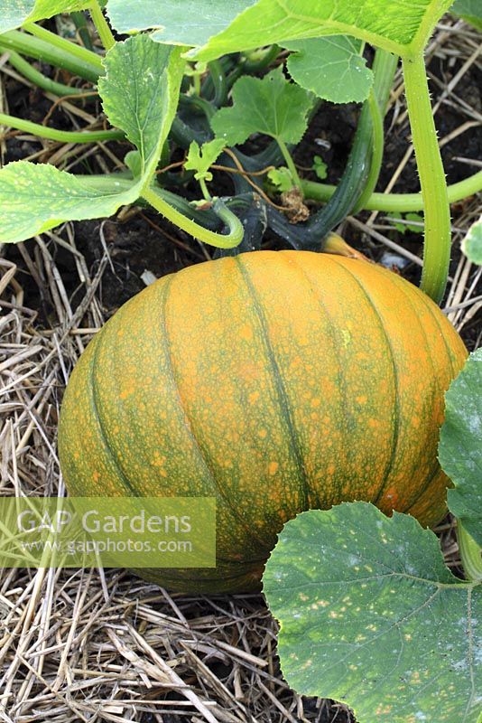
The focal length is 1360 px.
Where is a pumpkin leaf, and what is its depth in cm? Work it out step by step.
Location: (142, 94)
Edges: (138, 36), (147, 175)
Size in the image = sqrt((147 - 138)**2 + (175 - 36)**2) = 139 px
Real size ~ 12.0 cm
Distance from the camera = focal length * real size / size in the image = 1360 * 12.0 / 139 = 117.4 cm
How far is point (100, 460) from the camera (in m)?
1.25
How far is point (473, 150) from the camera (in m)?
1.68
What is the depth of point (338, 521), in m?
1.17
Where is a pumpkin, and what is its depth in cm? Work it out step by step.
Location: (264, 399)
Edges: (59, 436), (463, 360)
Size in the image = sqrt((463 - 59)**2 + (436 - 360)**2) = 411 px
Real size ~ 37.1 cm
Distance from the camera = focal length * real size / size in the image = 1360 * 37.1 / 411 = 122.8 cm
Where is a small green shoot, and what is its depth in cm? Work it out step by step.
Location: (265, 113)
Edges: (215, 113), (307, 114)
Size in the image = sqrt((307 - 215)**2 + (114 - 113)**2) = 92 px
Real size ~ 9.5 cm
Distance from the camera = focal length * real size / size in the image = 1360 * 9.5 / 92 = 140.4 cm
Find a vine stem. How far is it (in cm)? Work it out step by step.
Location: (430, 179)
Edges: (415, 54), (440, 300)
Size in the image = sqrt((440 - 415)**2 + (300 - 54)**2) = 247 px
Real size ~ 23.3 cm
Distance from the camera = focal length * real size / size in the image = 1360 * 23.3 / 247 = 128.3 cm
